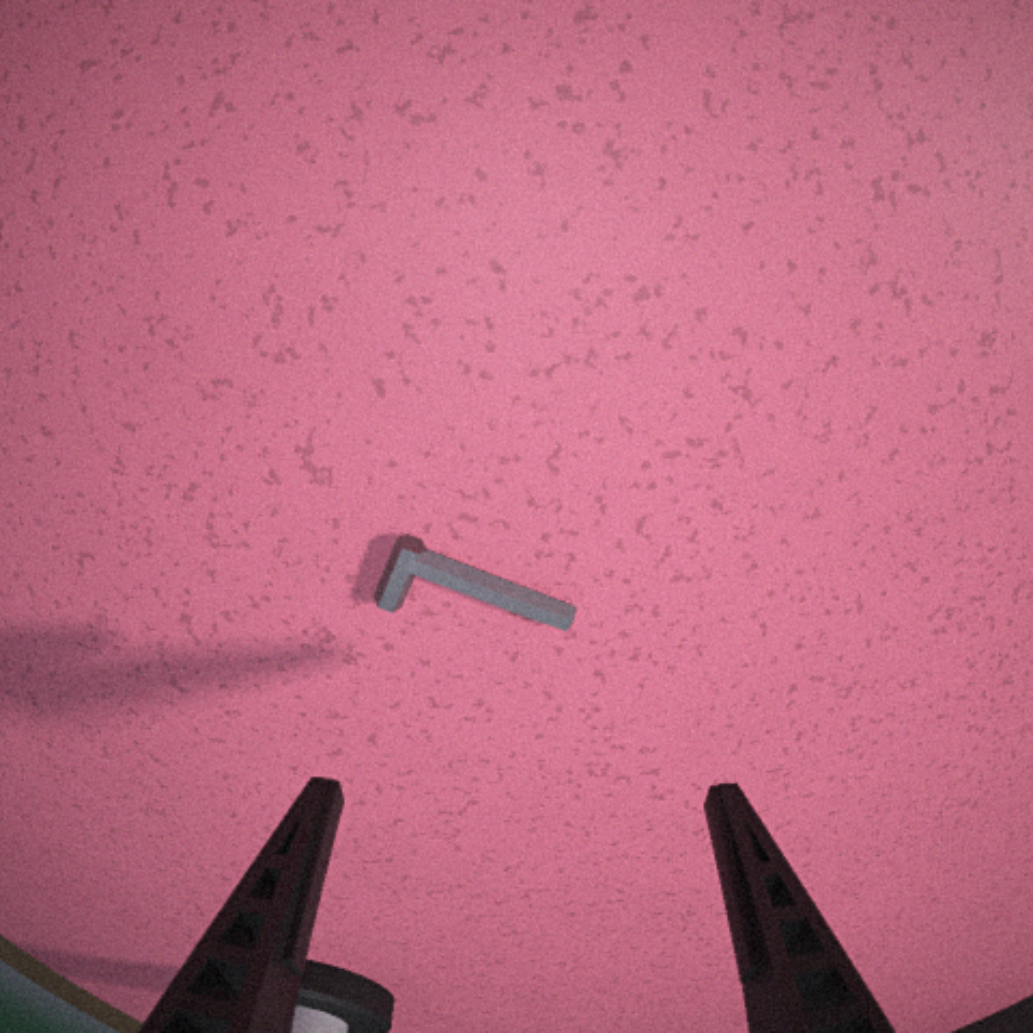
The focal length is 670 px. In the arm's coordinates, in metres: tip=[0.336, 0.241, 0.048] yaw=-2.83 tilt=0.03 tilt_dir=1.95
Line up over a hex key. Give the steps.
Hex key: at (468, 579)
Spot straight below the gripper: (526, 608)
Gap right in the image ≈ -0.013 m
Gap up in the image ≈ 0.007 m
Image right, in the arm's axes = (cos(yaw), sin(yaw)) = (cos(-2.83), sin(-2.83)) = (-0.952, -0.307)
Image up, in the arm's axes = (-sin(yaw), cos(yaw)) = (0.307, -0.952)
Move = gap right × image right + gap up × image up = -0.013 × (-0.952, -0.307) + 0.007 × (0.307, -0.952) = (0.015, -0.003) m
Goal = tip + move = (0.336, 0.241) + (0.015, -0.003) = (0.351, 0.238) m
Distance to move = √(0.015² + (-0.003)²) = 0.015 m
Already lined up (within 0.02 m)? 0.015 < 0.02, so yes
